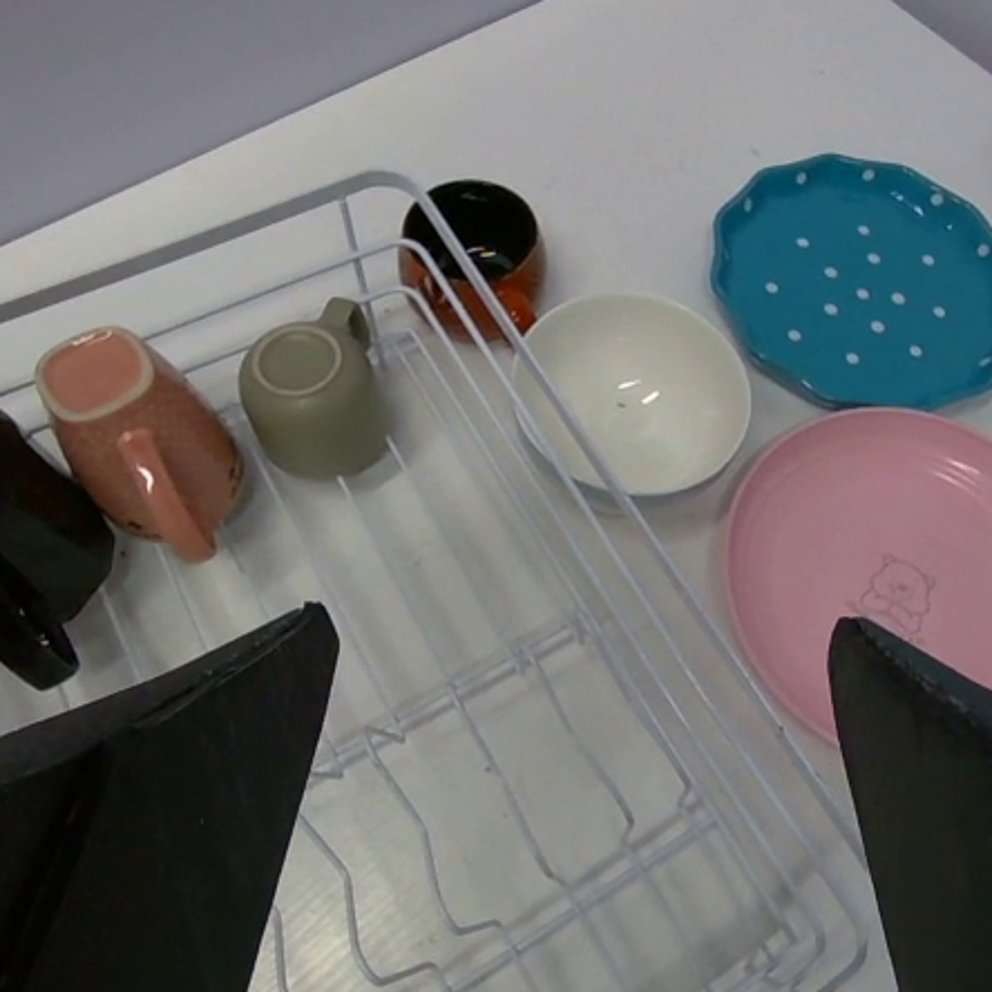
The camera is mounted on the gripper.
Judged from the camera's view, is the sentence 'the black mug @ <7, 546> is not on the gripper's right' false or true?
True.
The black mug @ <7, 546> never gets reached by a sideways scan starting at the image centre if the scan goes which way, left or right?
Right.
